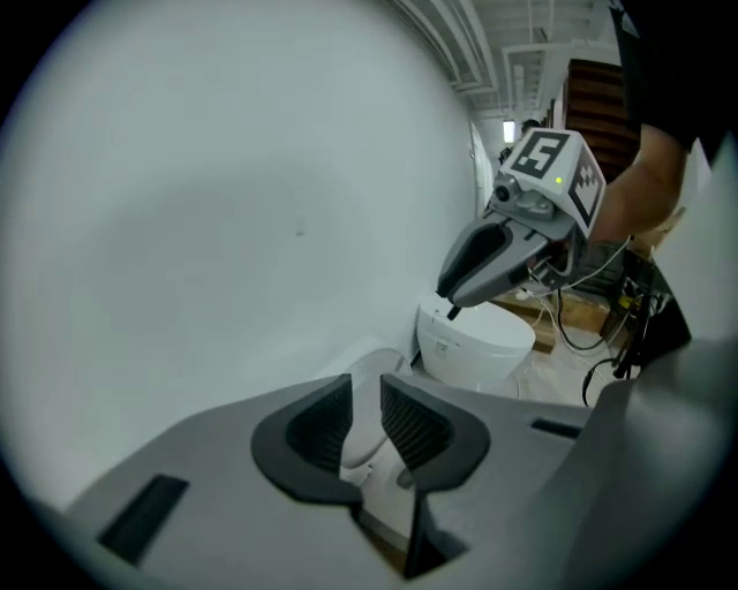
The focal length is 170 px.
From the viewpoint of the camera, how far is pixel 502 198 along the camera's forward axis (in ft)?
0.474

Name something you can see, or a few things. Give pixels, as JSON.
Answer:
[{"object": "seat", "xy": [366, 399]}]

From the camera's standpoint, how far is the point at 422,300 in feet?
3.533

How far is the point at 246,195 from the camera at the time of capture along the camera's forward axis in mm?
299

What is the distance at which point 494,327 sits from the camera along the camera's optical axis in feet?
2.649

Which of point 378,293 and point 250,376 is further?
point 378,293

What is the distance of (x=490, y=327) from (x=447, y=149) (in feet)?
4.751

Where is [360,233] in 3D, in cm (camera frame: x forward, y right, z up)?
(57.6, -2.8, 20.6)

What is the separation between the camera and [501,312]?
0.907m

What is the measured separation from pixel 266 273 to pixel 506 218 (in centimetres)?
44.4

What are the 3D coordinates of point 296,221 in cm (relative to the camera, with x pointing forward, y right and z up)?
(40.2, -18.0, 18.1)

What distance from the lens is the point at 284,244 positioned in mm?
390

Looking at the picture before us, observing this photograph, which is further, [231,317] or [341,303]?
[341,303]

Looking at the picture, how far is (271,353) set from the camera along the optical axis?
40.3cm

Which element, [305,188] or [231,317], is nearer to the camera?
[231,317]

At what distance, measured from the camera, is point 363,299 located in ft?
2.121

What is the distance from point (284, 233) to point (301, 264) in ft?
0.297

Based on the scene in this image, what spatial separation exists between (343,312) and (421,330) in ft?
2.037
